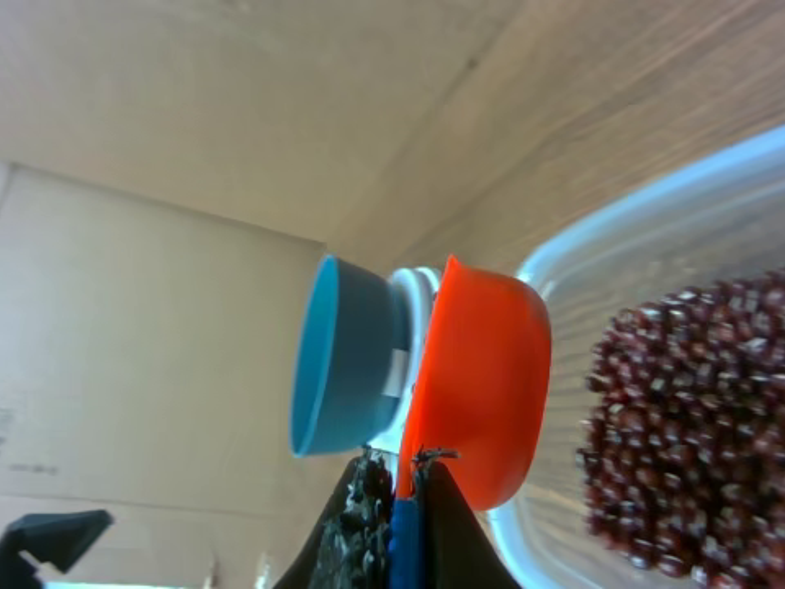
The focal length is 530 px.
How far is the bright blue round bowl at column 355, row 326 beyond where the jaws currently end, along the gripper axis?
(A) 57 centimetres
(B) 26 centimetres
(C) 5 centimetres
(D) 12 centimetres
B
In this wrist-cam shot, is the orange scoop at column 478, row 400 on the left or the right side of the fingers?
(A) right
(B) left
A
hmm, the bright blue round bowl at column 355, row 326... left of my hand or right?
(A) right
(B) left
B
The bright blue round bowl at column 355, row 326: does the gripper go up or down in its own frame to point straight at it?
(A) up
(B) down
B
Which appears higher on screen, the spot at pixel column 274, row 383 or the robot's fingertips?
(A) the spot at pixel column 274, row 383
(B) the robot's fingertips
A
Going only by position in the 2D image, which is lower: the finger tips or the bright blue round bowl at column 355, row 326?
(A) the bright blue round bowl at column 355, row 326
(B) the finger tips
B
